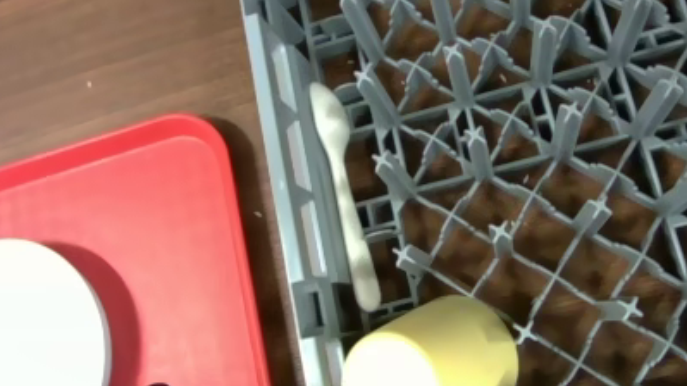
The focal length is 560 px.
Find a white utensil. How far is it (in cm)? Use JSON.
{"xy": [331, 121], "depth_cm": 37.4}
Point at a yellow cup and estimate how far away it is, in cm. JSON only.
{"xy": [429, 371], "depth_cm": 26.9}
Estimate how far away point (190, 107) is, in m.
0.439
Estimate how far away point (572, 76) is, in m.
0.377
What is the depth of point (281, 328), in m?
0.394
